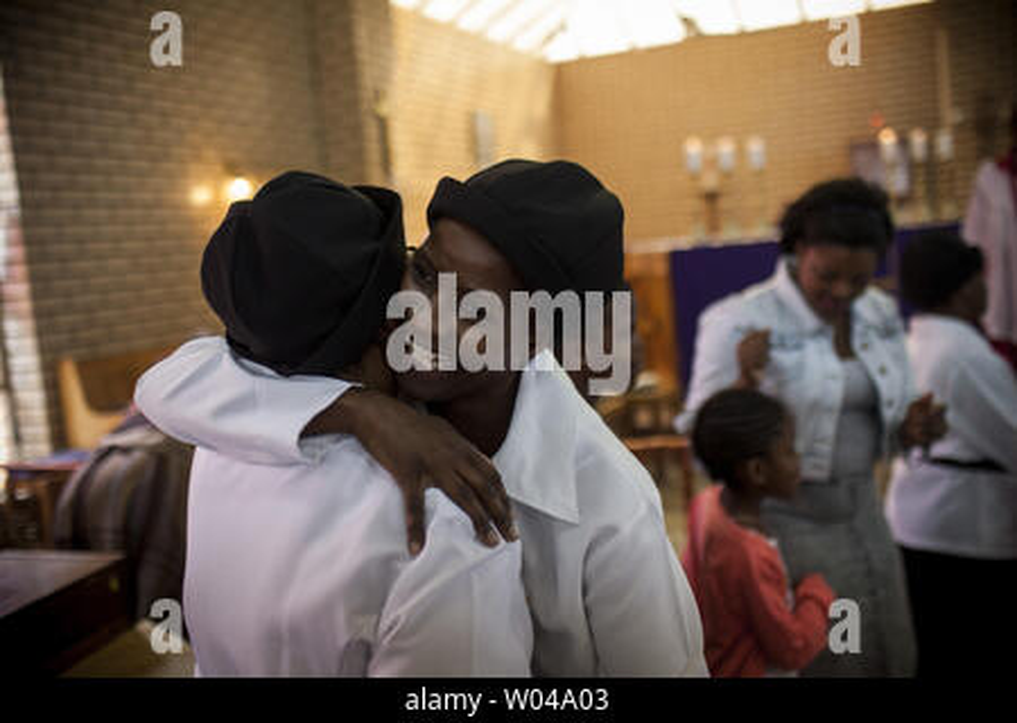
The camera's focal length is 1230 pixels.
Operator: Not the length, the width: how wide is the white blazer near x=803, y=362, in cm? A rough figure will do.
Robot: Approximately 50 cm
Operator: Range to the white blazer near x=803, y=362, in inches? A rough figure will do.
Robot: Approximately 111 in
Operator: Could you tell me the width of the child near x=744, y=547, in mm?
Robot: Approximately 267 mm
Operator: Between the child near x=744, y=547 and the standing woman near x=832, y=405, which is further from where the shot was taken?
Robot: The standing woman
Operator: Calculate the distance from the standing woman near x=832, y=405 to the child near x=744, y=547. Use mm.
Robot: Approximately 554 mm
